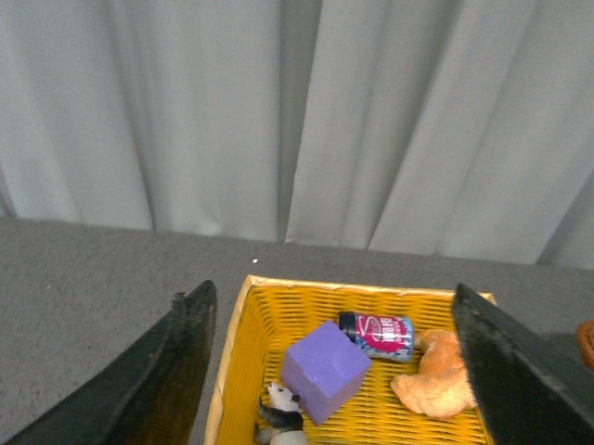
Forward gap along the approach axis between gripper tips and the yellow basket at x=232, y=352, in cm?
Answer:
approx. 15.4 centimetres
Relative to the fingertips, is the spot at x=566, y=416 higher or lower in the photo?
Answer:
lower
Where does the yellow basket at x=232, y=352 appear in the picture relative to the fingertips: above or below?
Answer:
below
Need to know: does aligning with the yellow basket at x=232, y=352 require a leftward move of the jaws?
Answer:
yes
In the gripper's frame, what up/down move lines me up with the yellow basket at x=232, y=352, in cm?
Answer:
down 19.8 centimetres
